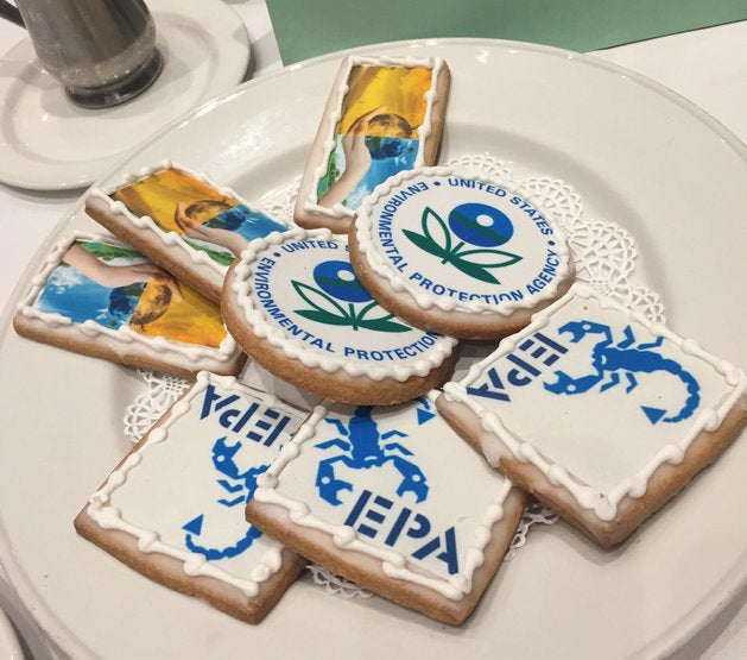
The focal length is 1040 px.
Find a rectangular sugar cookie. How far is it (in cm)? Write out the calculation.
Location: (392, 506)
Opposite edges: (278, 458), (504, 553)
Apparent span = √((504 − 278)² + (553 − 458)²) = 245 px
Actual span ≈ 7.3 cm
Depth = focal length × actual span / apparent span = 1040 × 7.3 / 245 = 31.0 cm
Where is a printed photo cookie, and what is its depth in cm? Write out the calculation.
Location: (599, 413)
Opposite edges: (440, 398), (744, 422)
Apparent span = √((744 − 440)² + (422 − 398)²) = 305 px
Actual span ≈ 9.1 cm
Depth = focal length × actual span / apparent span = 1040 × 9.1 / 305 = 31.0 cm
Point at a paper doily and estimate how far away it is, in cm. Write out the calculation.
Location: (590, 263)
Opposite edges: (134, 439), (624, 230)
Apparent span = √((624 − 134)² + (439 − 230)²) = 533 px
Actual span ≈ 18.9 cm
Depth = focal length × actual span / apparent span = 1040 × 18.9 / 533 = 36.9 cm
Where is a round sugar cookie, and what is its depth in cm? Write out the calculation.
Location: (325, 322)
Opposite edges: (233, 265), (432, 387)
Apparent span = √((432 − 233)² + (387 − 265)²) = 233 px
Actual span ≈ 7.6 cm
Depth = focal length × actual span / apparent span = 1040 × 7.6 / 233 = 33.9 cm
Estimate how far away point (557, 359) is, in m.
0.33
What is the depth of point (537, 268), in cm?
35.5
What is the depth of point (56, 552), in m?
0.33
